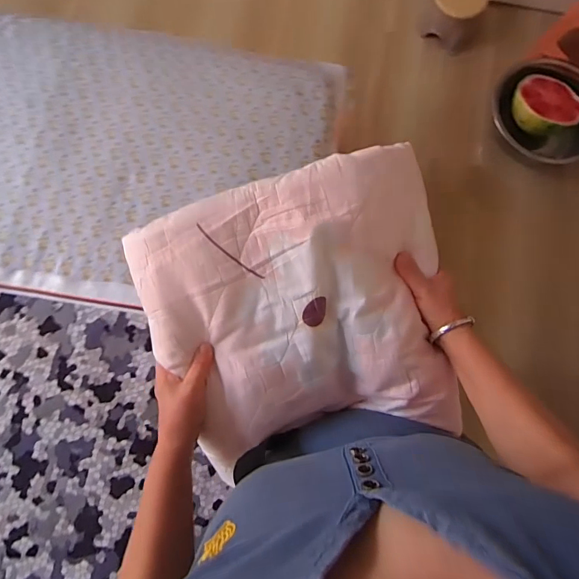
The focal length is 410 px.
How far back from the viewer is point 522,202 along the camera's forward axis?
5.336 ft

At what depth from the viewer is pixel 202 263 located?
450 millimetres

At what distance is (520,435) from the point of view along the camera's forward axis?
391 mm

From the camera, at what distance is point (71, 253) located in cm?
84.7

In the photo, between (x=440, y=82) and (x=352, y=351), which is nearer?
(x=352, y=351)

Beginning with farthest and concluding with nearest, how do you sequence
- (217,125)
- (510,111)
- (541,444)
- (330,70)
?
(510,111), (330,70), (217,125), (541,444)

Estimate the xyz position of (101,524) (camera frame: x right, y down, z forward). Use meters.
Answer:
(-0.352, 0.439, 0.754)

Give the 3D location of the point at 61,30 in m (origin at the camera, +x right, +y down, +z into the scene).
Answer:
(-0.529, -0.600, 0.943)

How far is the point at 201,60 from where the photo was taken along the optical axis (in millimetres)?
956

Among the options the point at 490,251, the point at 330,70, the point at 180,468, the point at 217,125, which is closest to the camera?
the point at 180,468

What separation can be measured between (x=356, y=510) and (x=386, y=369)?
0.23 m

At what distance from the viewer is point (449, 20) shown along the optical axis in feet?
5.09

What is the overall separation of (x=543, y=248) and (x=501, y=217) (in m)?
0.20

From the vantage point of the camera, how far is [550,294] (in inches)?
62.30

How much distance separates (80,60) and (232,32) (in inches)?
40.31

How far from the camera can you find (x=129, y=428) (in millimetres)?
784

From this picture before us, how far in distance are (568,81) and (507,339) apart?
100.8 cm

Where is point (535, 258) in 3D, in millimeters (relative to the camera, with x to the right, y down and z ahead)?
(984, -124, 1623)

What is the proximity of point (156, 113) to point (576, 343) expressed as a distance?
5.273 ft

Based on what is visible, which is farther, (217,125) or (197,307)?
(217,125)

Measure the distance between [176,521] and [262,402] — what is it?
146mm

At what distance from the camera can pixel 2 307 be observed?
831 mm

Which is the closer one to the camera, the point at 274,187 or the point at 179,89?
the point at 274,187
